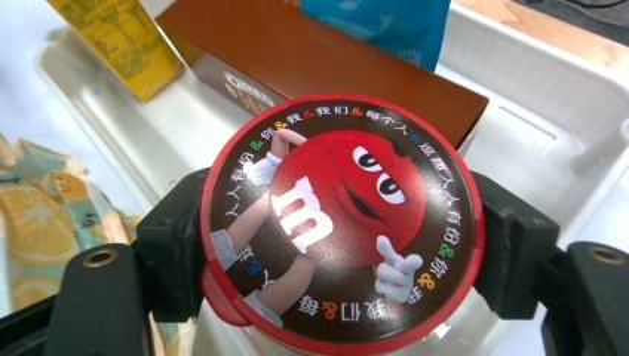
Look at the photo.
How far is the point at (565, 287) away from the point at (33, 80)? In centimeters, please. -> 36.8
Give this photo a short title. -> Gripper Holding a Candy Container
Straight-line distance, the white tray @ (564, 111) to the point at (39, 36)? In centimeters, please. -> 42.3
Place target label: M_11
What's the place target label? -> The place target label is M_11.
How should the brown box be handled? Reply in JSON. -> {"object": "brown box", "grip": "across its narrow sides", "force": "gentle", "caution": "avoid crushing the box"}
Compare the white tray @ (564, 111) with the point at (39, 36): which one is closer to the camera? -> white tray @ (564, 111)
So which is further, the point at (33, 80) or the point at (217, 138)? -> point at (33, 80)
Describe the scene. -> A black gripper is closed around a round container with a red-rimmed lid showing a red M&M's character. Behind it is a white tray holding a brown box, a yellow box and a blue package. A packet with an orange-slice pattern lies at the left.
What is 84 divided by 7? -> 12
